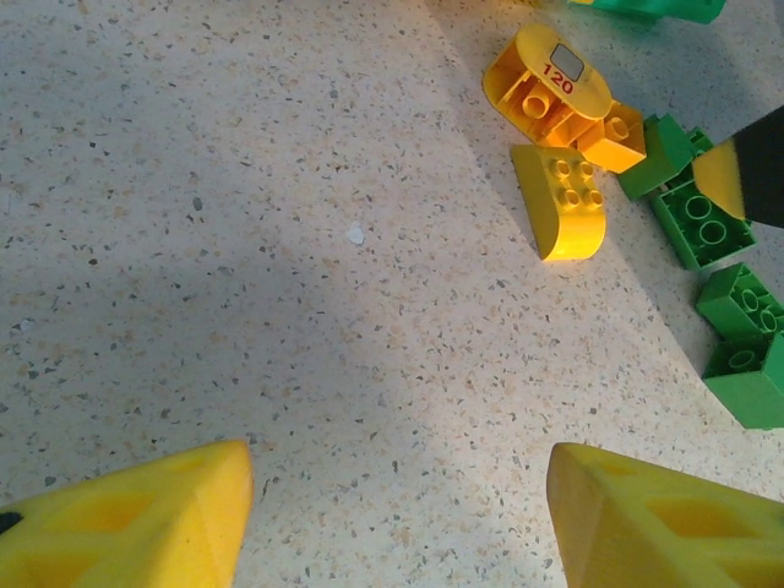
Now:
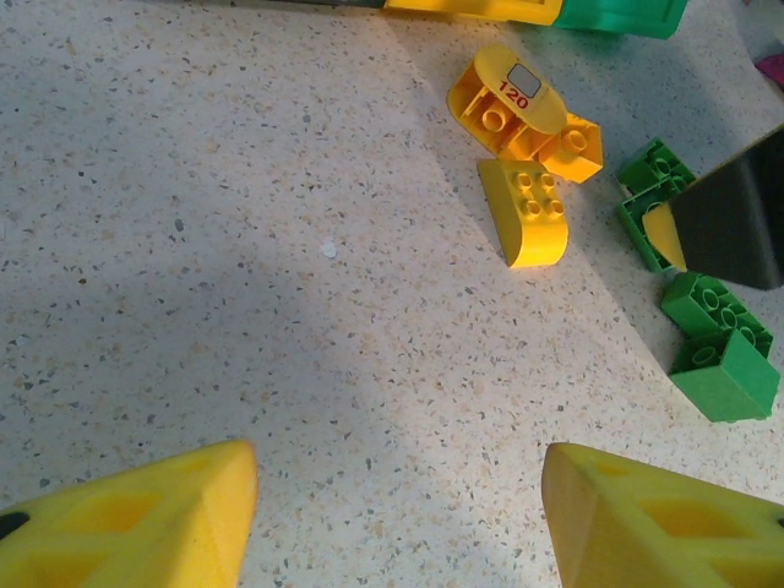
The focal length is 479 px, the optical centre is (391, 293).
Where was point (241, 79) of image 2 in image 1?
[265, 48]
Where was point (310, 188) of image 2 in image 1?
[337, 168]
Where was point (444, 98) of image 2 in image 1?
[477, 78]
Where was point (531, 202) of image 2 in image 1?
[569, 192]
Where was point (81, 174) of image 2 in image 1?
[92, 145]
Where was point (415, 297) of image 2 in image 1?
[446, 288]
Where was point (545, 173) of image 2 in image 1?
[584, 161]
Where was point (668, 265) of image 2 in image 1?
[706, 262]
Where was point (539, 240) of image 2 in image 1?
[576, 232]
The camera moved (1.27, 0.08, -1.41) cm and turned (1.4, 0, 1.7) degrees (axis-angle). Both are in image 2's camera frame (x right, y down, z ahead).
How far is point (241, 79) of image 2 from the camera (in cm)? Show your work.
Match in image 1: (265, 48)
Lens distortion: small
Corrected for the turn = (265, 48) rotated by (-1.4, 0, -1.7) degrees = (260, 66)
Disparity in x = 260 − 241 = 19 px
Pixels from centre = 260 − 391 = -131 px
Depth = (focal length × move right − pixels from centre × move ahead) ÷ disparity = (479 × 1.27 − (-131) × (-1.41)) ÷ 19 = (608.33 − 184.71) ÷ 19 = 423.62 ÷ 19 = 22.3 cm
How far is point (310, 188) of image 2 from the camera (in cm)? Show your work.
Match in image 1: (337, 168)
Lens distortion: small
Corrected for the turn = (337, 168) rotated by (-1.4, 0, -1.7) degrees = (334, 182)
Disparity in x = 334 − 310 = 24 px
Pixels from centre = 334 − 391 = -57 px
Depth = (focal length × move right − pixels from centre × move ahead) ÷ disparity = (479 × 1.27 − (-57) × (-1.41)) ÷ 24 = (608.33 − 80.37) ÷ 24 = 527.96 ÷ 24 = 22.0 cm
